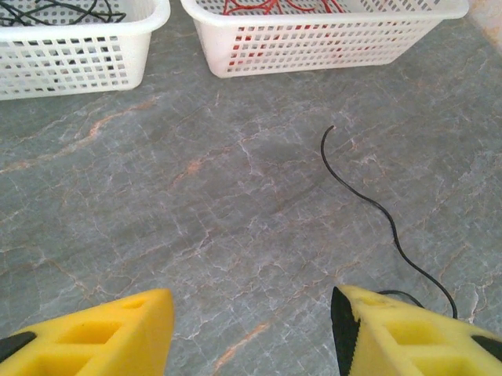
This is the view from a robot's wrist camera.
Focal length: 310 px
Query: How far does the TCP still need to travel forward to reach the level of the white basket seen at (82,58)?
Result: 23.8 cm
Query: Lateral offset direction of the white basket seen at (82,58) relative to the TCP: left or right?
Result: Left
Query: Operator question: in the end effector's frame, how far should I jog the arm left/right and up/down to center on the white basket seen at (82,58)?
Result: 15.8 cm to the left, then 5.7 cm up
